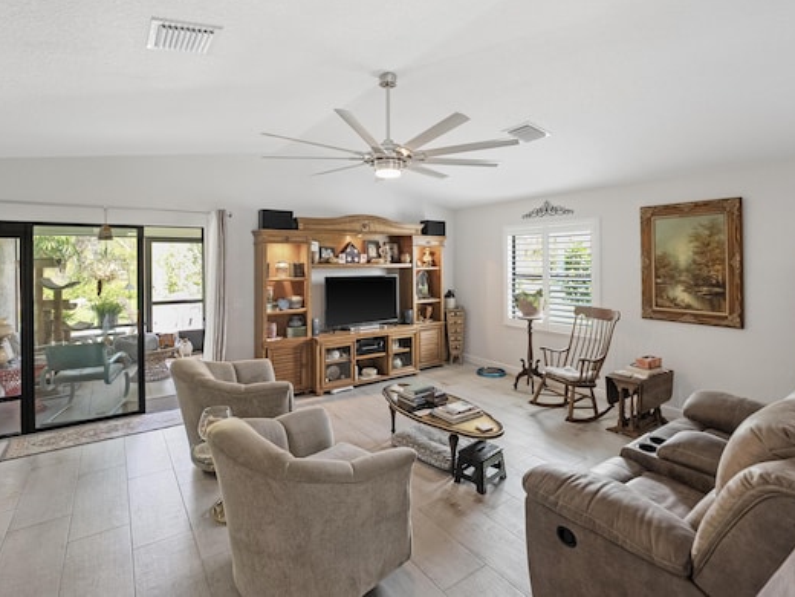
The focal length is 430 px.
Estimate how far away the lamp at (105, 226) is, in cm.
441.4
